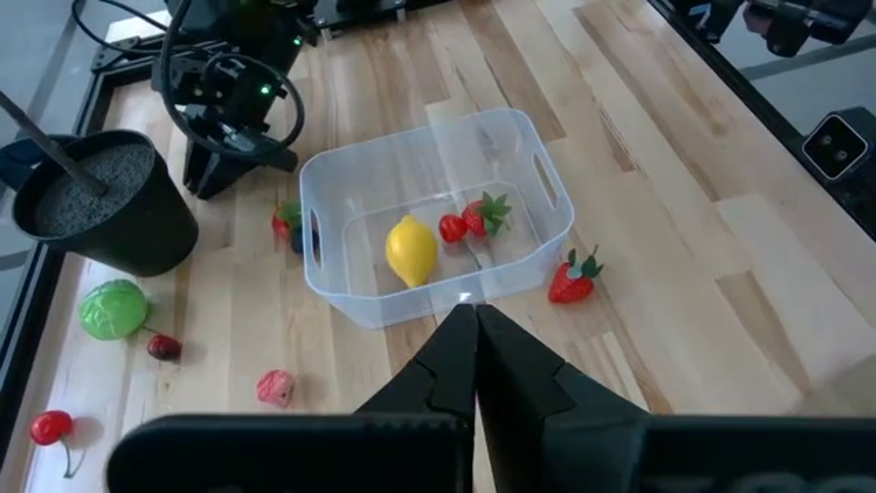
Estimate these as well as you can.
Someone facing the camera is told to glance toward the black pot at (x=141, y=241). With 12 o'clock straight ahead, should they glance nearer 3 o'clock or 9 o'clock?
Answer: 3 o'clock
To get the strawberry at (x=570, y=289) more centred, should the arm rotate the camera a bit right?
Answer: yes
